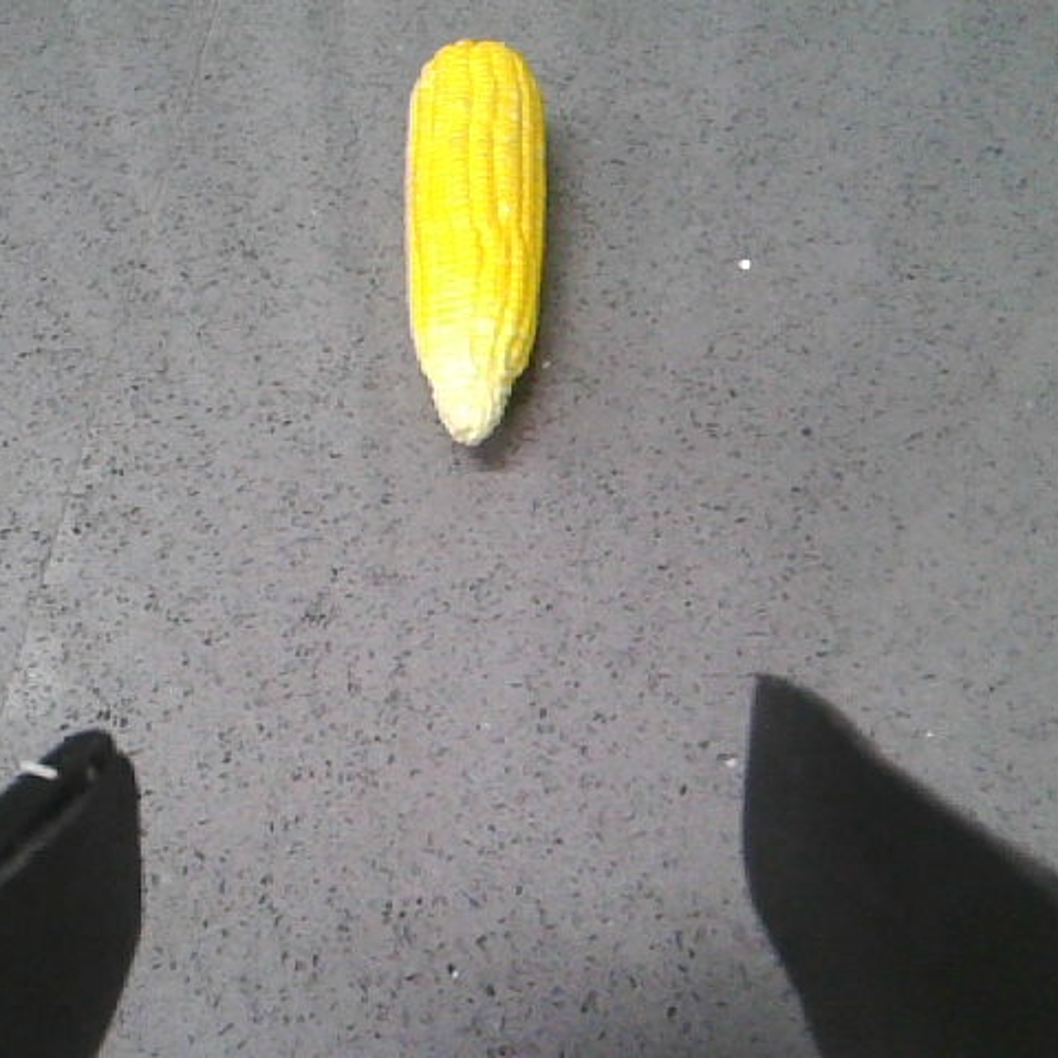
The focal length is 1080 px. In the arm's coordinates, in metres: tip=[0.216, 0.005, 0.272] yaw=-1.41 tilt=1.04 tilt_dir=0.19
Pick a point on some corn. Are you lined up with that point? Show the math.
Corn: at (474, 159)
Where the gripper would land, going straight down: below the image
Offset right in the image ≈ 0.007 m
Offset up in the image ≈ 0.276 m
Image right, in the arm's axes = (cos(yaw), sin(yaw)) = (cos(-1.41), sin(-1.41)) = (0.160, -0.987)
Image up, in the arm's axes = (-sin(yaw), cos(yaw)) = (0.987, 0.160)
Move = offset right * image right + offset up * image up = 0.007 * (0.160, -0.987) + 0.276 * (0.987, 0.160) = (0.274, 0.037) m
New position = tip + move = (0.216, 0.005) + (0.274, 0.037) = (0.490, 0.042) m
Length of the move = sqrt(0.274^2 + 0.037^2) = 0.276 m
Lined up (within 0.02 m)? 0.276 >= 0.02, so no
